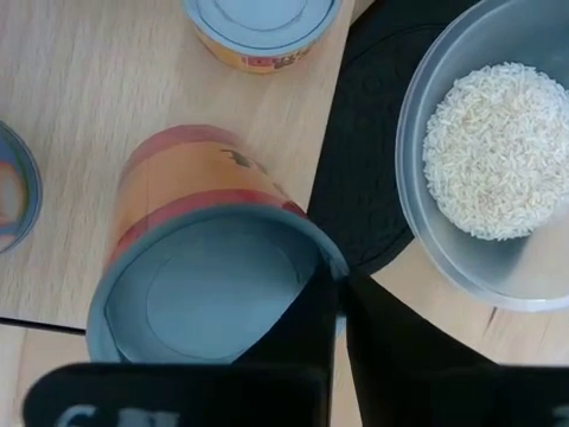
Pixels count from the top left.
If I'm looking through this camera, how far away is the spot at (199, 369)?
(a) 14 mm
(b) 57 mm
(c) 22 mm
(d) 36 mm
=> (d)
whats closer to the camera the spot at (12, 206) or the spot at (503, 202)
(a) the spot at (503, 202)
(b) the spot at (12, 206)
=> (b)
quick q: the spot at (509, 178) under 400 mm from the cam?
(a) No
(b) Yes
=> (b)
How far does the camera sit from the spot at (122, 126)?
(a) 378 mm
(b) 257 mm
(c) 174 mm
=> (c)
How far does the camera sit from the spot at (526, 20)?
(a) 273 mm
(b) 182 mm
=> (b)
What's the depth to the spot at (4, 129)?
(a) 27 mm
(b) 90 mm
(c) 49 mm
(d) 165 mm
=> (d)
